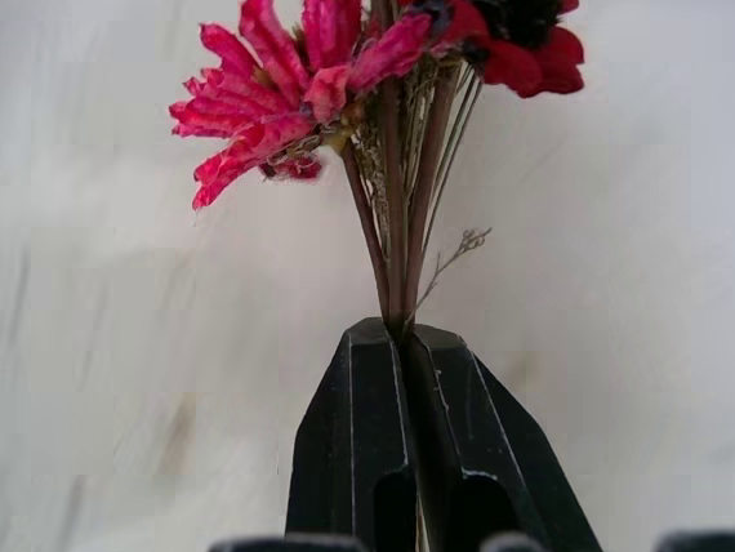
Along the viewing direction, how far away is the magenta bouquet at column 324, row 70?
(a) 15.3 inches (b) 7.1 inches (c) 3.3 inches
(c)
Estimate how far from the lens the spot at pixel column 99, row 441 is.
(a) 12.4 inches (b) 5.8 inches (c) 26.8 inches (d) 2.7 inches
(b)
Please report the distance between the lens and the spot at pixel column 280, row 66.
(a) 3.5 inches (b) 5.2 inches
(a)
Estimate the distance between the camera and the spot at pixel column 519, row 85.
(a) 3.4 inches (b) 1.9 inches
(a)
i need the depth for the spot at pixel column 270, row 76
(a) 1.5 inches (b) 3.6 inches (c) 2.3 inches
(b)
Depth reading at the spot at pixel column 101, row 315?
(a) 12.4 inches (b) 6.1 inches
(b)
Straight-line distance, the magenta bouquet at column 324, row 70 to the spot at pixel column 99, row 441?
(a) 2.9 inches (b) 5.0 inches
(b)
How far is the spot at pixel column 182, row 436 away from the spot at pixel column 101, row 315?
(a) 1.8 inches (b) 3.6 inches
(a)
